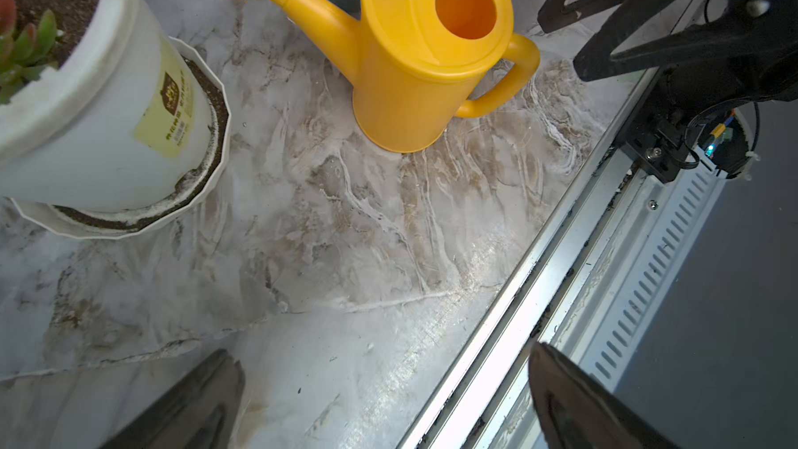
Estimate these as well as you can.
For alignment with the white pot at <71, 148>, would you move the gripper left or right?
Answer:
left
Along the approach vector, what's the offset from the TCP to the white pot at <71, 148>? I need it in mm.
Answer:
72
